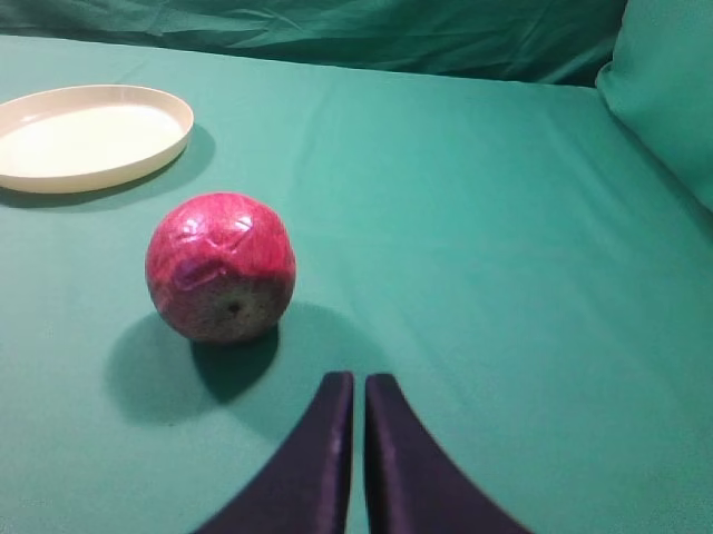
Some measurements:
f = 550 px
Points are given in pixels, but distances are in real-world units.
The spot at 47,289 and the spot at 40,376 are 7.2 cm apart.
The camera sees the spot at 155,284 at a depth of 28.0 cm.
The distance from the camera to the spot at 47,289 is 34.6 cm.
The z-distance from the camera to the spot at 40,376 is 29.4 cm.
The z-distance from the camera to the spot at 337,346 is 31.7 cm.
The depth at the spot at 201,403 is 28.3 cm.
